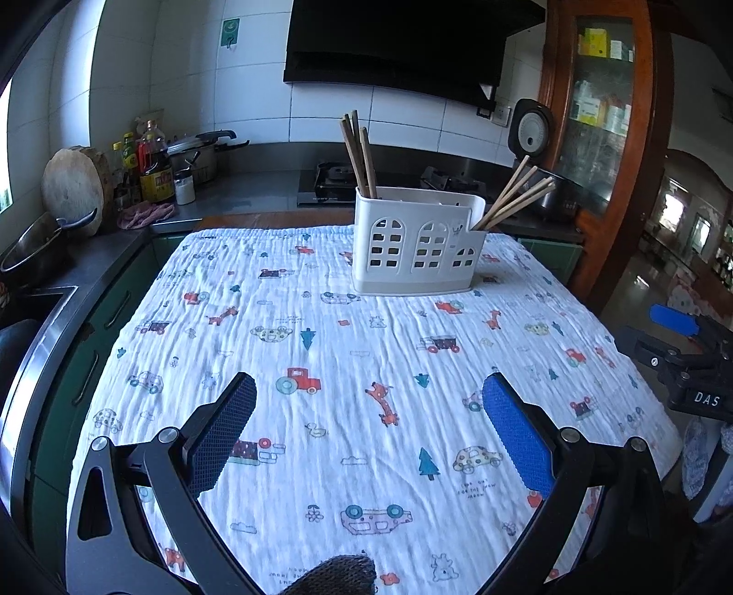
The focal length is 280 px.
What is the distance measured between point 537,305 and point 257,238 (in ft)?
1.758

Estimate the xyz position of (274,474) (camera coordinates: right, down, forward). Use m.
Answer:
(-0.080, 0.149, 0.192)

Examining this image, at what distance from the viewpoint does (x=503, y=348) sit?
1.102 feet

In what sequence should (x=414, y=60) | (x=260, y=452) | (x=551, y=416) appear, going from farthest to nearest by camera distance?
(x=414, y=60)
(x=551, y=416)
(x=260, y=452)

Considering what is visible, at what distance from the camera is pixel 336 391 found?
0.270 m

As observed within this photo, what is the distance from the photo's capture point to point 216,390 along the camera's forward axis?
248 millimetres

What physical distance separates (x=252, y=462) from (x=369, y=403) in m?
0.126

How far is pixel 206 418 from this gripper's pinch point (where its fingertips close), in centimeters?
7.7

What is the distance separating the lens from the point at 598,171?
84.4cm

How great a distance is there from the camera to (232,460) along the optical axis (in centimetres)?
19.4

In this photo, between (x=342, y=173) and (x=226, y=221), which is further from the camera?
(x=342, y=173)

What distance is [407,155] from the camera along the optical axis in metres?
1.111

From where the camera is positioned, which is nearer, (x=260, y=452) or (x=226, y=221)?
(x=260, y=452)

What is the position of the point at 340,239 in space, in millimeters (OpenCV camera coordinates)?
(-57, -109, 536)

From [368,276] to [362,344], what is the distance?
0.105 metres

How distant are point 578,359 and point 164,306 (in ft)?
2.009

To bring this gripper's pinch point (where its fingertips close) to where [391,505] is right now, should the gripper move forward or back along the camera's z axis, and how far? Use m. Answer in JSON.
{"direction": "forward", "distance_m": 0.051}

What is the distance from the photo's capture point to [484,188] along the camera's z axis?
963mm

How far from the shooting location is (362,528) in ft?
0.536

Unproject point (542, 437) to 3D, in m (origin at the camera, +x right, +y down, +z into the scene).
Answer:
(0.051, 0.042, 0.065)

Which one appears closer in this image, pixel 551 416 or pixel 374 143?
pixel 551 416

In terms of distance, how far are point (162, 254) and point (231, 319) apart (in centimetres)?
54.2

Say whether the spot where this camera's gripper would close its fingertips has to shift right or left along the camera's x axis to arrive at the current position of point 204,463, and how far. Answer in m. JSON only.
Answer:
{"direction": "left", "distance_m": 0.049}

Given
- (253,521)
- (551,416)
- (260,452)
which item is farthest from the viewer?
(551,416)

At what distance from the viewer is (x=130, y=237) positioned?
0.527 m

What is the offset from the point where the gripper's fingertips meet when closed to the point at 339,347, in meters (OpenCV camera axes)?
(-0.034, 0.024, 0.189)

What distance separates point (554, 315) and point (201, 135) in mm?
1161
